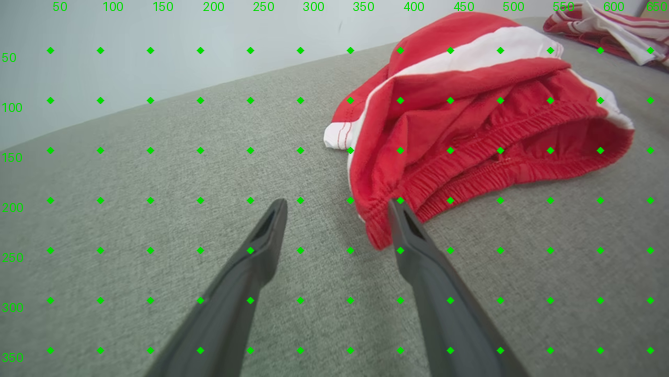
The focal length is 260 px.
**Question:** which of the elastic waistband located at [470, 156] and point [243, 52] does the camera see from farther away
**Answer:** point [243, 52]

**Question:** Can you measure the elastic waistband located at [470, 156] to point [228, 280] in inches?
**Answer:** about 5.9 inches

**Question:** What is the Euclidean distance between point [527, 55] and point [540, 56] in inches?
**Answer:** about 0.5 inches

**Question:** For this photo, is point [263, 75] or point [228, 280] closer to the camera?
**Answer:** point [228, 280]

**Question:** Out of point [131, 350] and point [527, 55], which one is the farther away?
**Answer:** point [527, 55]

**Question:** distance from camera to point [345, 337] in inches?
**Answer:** about 4.4 inches

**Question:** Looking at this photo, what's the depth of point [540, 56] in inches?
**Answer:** about 7.5 inches

